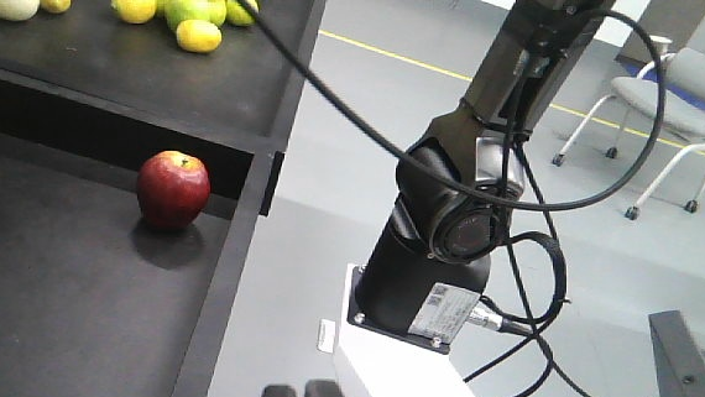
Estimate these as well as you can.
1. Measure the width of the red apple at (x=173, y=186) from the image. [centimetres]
7.7 cm.
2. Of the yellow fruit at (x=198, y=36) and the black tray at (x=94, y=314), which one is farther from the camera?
The yellow fruit.
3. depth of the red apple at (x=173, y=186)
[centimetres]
63.5 cm.
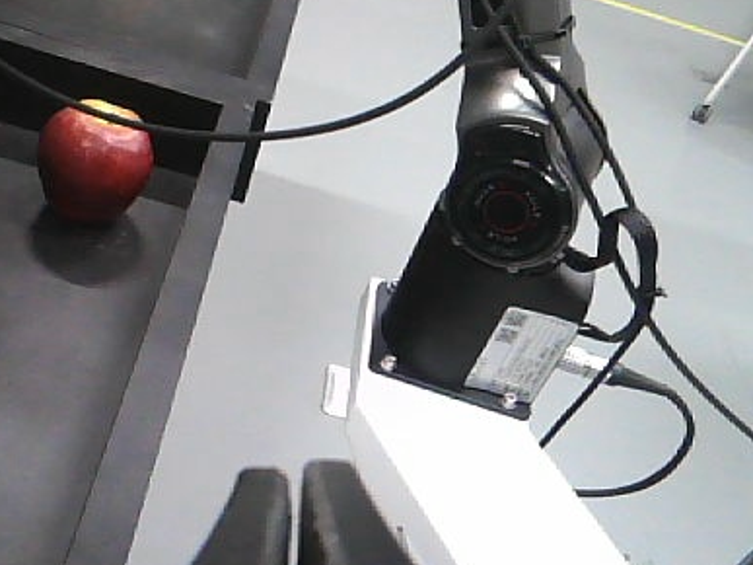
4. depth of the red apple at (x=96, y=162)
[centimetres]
63.8 cm.
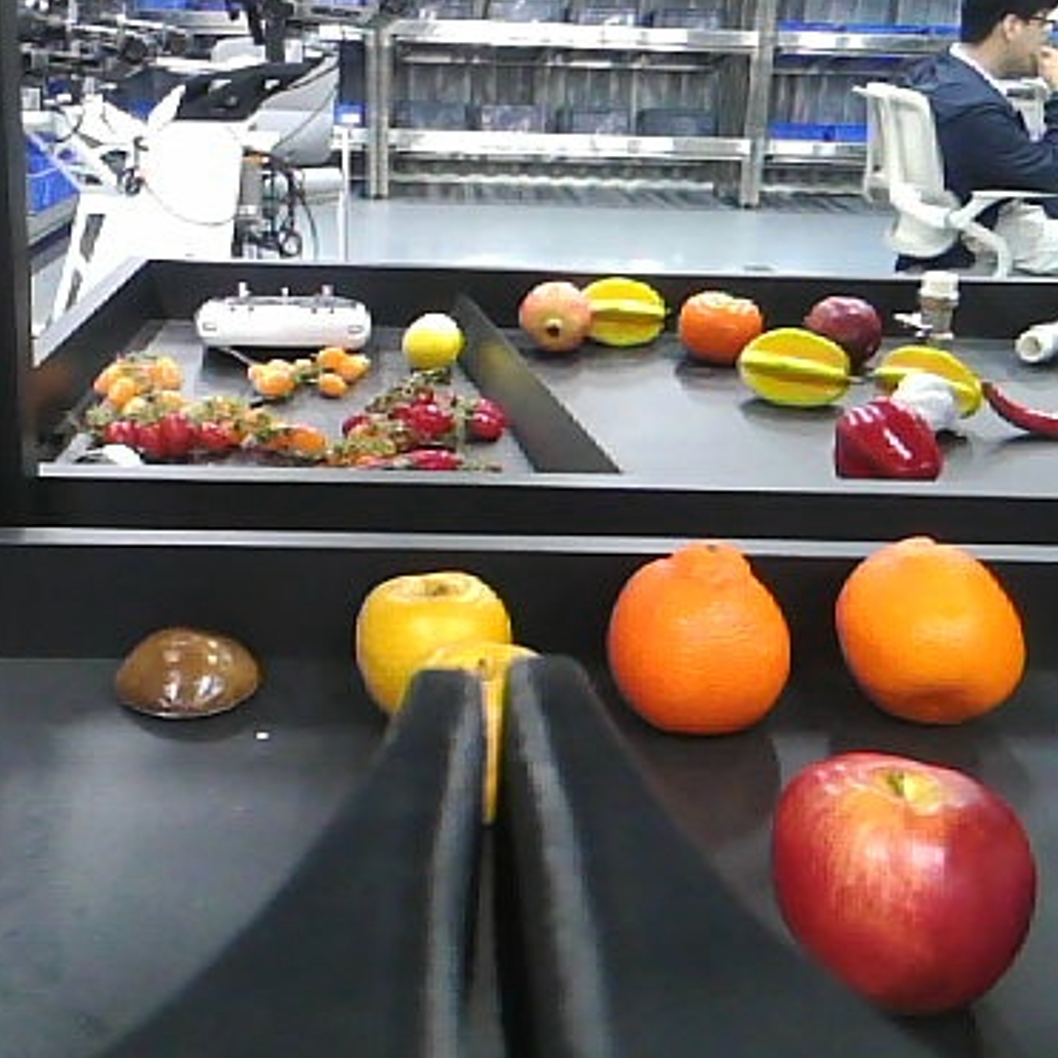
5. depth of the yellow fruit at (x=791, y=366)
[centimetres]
133.7 cm.
